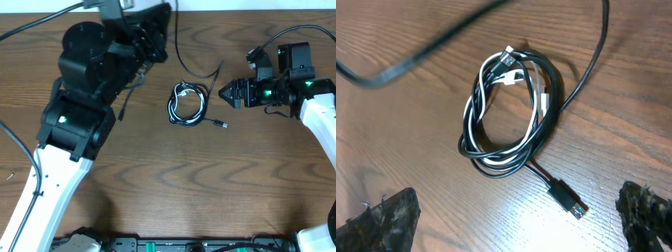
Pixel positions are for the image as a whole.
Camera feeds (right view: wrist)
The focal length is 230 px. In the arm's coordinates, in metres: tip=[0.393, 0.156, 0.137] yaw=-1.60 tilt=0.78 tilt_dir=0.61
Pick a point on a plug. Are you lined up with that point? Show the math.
Plug: pixel (568, 199)
Going straight down, the gripper lands at: (590, 184)
Error right in the image ≈ -0.021 m
Error up in the image ≈ -0.017 m
Image right, in the arm's axes = (cos(yaw), sin(yaw)) = (cos(-1.60), sin(-1.60)) = (-0.029, -1.000)
Image up, in the arm's axes = (-sin(yaw), cos(yaw)) = (1.000, -0.029)
Move = error right × image right + error up × image up = -0.021 × (-0.029, -1.000) + (-0.017) × (1.000, -0.029) = (-0.016, 0.021) m
Goal = tip + move = (0.393, 0.156) + (-0.016, 0.021) = (0.377, 0.177) m
Distance to move = √((-0.016)² + 0.021²) = 0.026 m
Lined up (within 0.02 m)? 0.026 ≥ 0.02, so no
